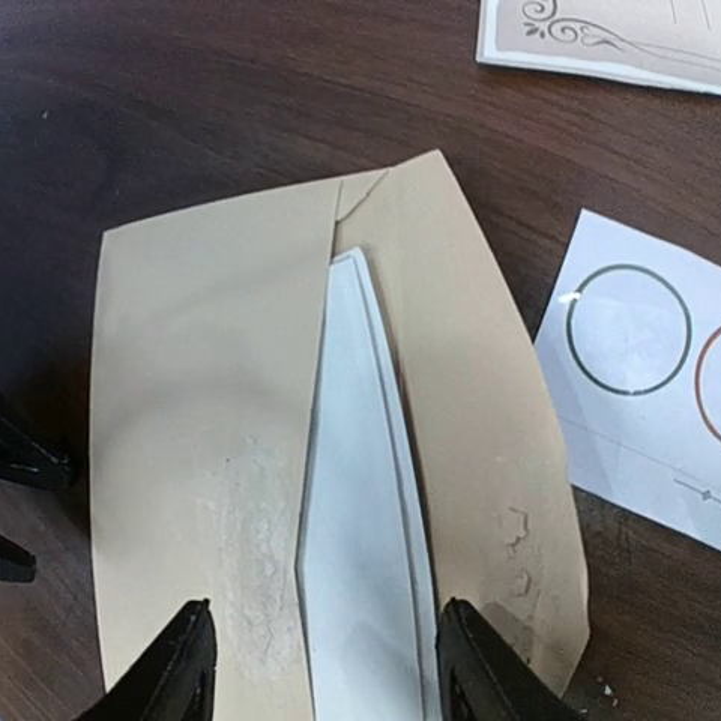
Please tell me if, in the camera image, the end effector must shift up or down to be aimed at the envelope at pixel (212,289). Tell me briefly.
Up in the wrist-cam view.
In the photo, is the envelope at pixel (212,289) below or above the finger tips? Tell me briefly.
The envelope at pixel (212,289) appears above the finger tips in the photo.
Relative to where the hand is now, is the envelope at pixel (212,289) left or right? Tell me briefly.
That's left.
